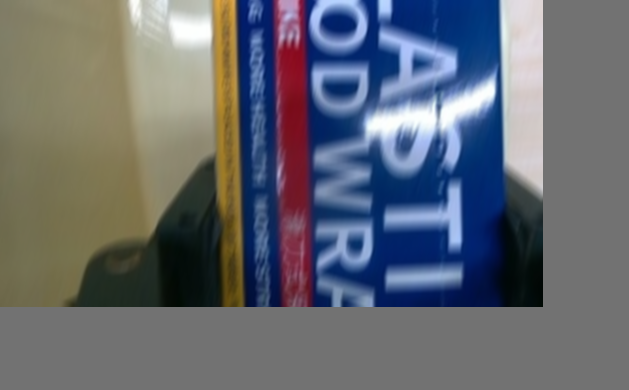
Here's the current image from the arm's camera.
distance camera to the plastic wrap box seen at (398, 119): 76 millimeters
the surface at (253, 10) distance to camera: 78 millimeters
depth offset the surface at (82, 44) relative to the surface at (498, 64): 124 millimeters
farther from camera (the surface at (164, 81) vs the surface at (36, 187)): the surface at (164, 81)
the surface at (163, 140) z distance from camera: 260 millimeters
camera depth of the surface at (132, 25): 248 millimeters
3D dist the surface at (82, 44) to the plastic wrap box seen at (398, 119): 172 millimeters
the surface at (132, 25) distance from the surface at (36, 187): 131 millimeters
